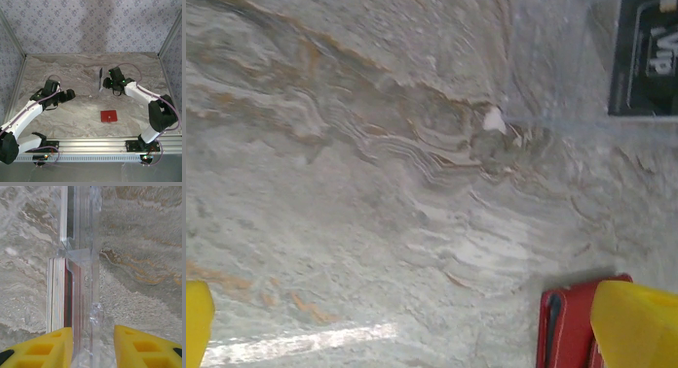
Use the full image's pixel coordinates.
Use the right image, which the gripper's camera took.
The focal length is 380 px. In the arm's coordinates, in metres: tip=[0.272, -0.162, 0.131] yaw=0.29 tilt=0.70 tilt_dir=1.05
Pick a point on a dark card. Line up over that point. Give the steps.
Dark card: at (674, 91)
Going straight down, the gripper lands at: (279, 230)
Offset right in the picture ≈ 0.214 m
Offset up in the picture ≈ 0.078 m
Picture right, in the arm's axes = (cos(yaw), sin(yaw)) = (cos(0.29), sin(0.29)) = (0.958, 0.286)
Picture up, in the arm's axes = (-sin(yaw), cos(yaw)) = (-0.286, 0.958)
Move = offset right × picture right + offset up × picture up = 0.214 × (0.958, 0.286) + 0.078 × (-0.286, 0.958) = (0.183, 0.136) m
New position = tip + move = (0.272, -0.162) + (0.183, 0.136) = (0.455, -0.026) m
Distance to move = √(0.183² + 0.136²) = 0.228 m
Lined up before moving (within 0.02 m)? 0.228 ≥ 0.02, so no
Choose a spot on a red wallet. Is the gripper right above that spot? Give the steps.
Red wallet: at (567, 337)
Going straight down, the gripper lands at: (279, 230)
Offset right in the picture ≈ 0.216 m
Offset up in the picture ≈ -0.101 m
Picture right, in the arm's axes = (cos(yaw), sin(yaw)) = (cos(0.29), sin(0.29)) = (0.958, 0.286)
Picture up, in the arm's axes = (-sin(yaw), cos(yaw)) = (-0.286, 0.958)
Move = offset right × picture right + offset up × picture up = 0.216 × (0.958, 0.286) + (-0.101) × (-0.286, 0.958) = (0.236, -0.035) m
New position = tip + move = (0.272, -0.162) + (0.236, -0.035) = (0.508, -0.197) m
Distance to move = √(0.236² + (-0.035)²) = 0.239 m
Lined up (within 0.02 m)? 0.239 ≥ 0.02, so no
